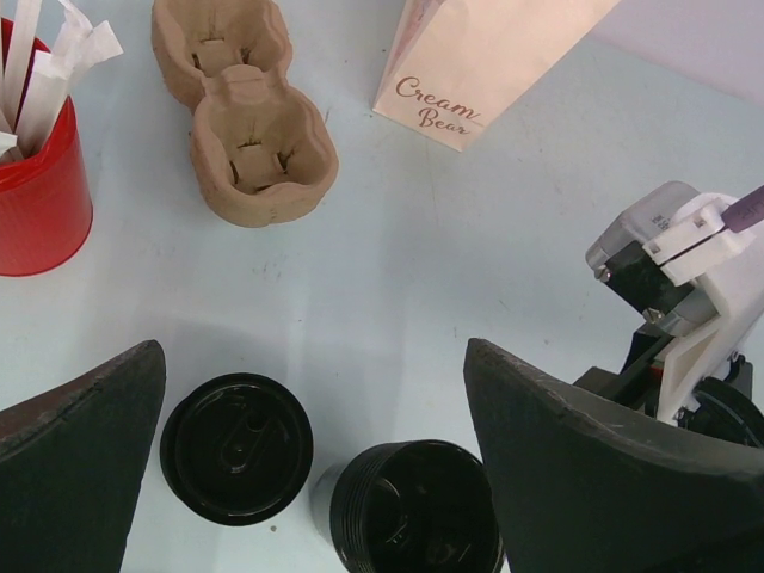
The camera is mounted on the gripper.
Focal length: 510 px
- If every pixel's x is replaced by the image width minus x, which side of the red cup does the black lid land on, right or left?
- Left
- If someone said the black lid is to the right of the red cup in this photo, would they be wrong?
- No
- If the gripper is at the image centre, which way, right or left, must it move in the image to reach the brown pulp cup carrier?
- Left
